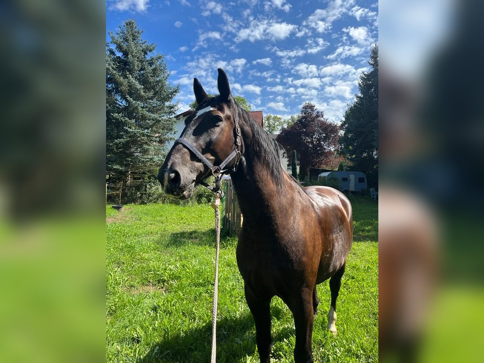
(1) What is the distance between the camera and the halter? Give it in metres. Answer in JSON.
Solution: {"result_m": 1.82}
